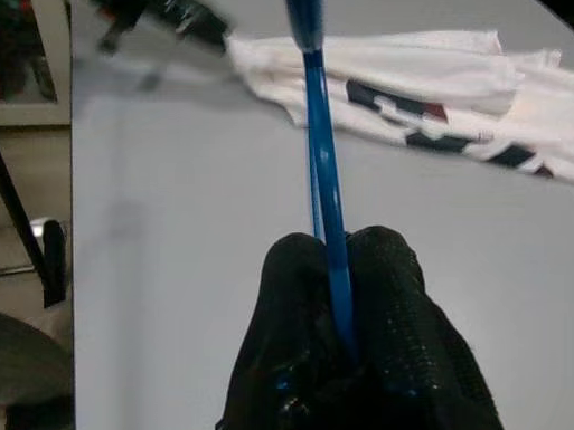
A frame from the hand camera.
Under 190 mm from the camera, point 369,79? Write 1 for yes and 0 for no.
0

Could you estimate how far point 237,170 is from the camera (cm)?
35

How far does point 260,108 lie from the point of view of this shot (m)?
0.40

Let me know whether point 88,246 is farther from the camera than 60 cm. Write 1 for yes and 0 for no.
0

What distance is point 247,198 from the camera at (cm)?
33

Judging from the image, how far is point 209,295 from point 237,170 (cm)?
11

